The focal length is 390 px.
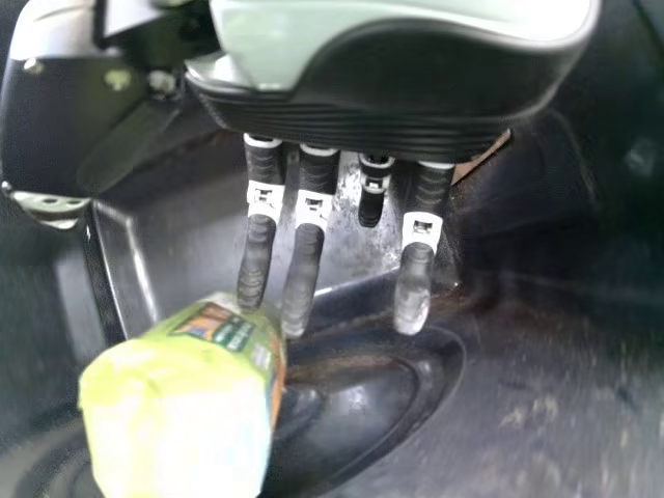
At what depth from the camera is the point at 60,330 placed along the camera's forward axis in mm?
250

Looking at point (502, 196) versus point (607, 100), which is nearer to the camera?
point (607, 100)

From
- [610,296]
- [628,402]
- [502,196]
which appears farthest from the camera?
[502,196]

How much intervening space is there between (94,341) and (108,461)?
27.3 cm

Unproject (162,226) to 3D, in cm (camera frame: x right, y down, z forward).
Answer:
(-19.2, -1.6, 35.0)

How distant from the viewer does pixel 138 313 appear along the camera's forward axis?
34.1 cm

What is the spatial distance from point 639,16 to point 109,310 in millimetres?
400

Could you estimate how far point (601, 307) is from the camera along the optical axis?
105 mm

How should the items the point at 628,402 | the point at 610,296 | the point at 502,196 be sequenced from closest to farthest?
the point at 628,402
the point at 610,296
the point at 502,196

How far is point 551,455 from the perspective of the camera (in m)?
0.065

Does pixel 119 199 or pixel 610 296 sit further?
pixel 119 199

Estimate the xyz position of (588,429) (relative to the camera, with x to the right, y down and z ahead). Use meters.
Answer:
(0.049, 0.040, 0.068)

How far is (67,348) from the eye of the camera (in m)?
0.251

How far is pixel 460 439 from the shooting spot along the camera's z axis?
0.087m

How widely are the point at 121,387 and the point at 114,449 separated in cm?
1.6

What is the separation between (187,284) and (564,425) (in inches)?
13.99

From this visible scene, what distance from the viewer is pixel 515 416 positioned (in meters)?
0.087

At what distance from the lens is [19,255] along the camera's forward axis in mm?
222

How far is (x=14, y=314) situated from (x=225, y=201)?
0.677 feet

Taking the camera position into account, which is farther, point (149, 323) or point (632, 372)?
point (149, 323)

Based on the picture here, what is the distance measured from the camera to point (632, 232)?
87 millimetres

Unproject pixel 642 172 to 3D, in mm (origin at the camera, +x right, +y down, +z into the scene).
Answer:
(68, -17, 78)

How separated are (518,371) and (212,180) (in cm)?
30.9
